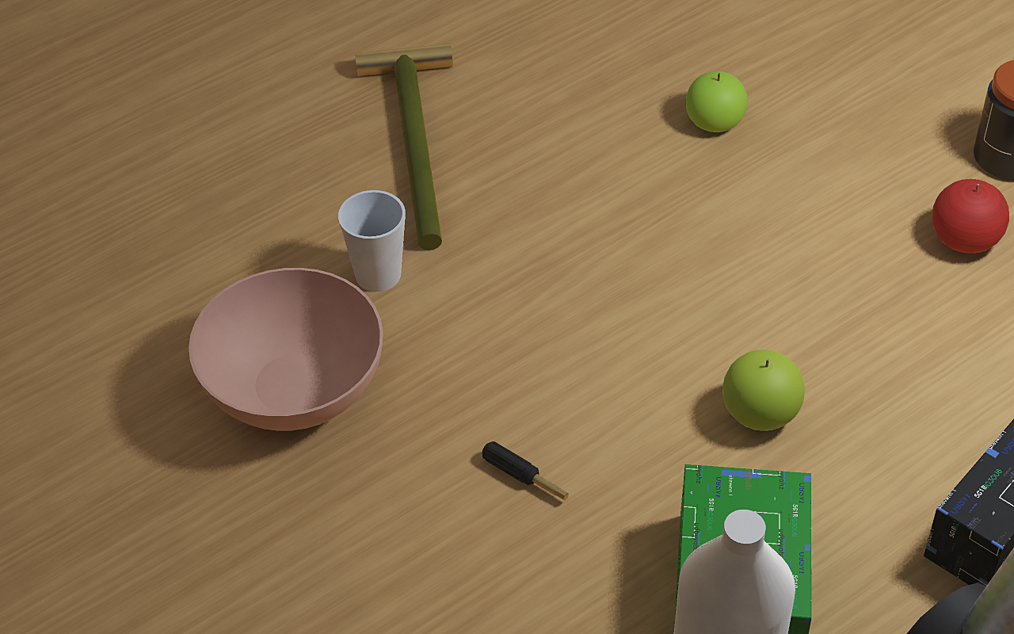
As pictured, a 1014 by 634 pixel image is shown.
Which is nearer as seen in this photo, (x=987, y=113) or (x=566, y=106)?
(x=987, y=113)

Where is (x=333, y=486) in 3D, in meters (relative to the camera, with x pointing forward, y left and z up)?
(1.765, 0.165, -0.161)

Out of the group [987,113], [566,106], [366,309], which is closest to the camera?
[366,309]

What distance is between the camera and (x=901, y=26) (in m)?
2.182

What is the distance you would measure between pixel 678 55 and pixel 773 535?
0.728m

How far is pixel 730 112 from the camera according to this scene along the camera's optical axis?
2.029m

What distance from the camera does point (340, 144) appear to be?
2070mm

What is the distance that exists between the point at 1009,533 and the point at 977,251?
39.5 centimetres

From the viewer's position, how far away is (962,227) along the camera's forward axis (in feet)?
6.228

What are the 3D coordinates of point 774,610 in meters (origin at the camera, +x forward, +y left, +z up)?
(1.386, -0.199, -0.218)

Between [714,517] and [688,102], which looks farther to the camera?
[688,102]

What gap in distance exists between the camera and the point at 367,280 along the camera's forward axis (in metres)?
1.912

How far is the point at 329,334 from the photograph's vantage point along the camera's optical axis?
73.58 inches

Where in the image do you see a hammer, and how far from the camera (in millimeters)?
[413,124], 2052 millimeters

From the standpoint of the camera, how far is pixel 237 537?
1730mm

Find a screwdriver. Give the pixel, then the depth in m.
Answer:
(519, 467), 1.752 m

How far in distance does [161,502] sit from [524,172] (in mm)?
555

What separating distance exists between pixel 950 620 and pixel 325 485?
0.599 metres

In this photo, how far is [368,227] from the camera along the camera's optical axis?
192.2 cm
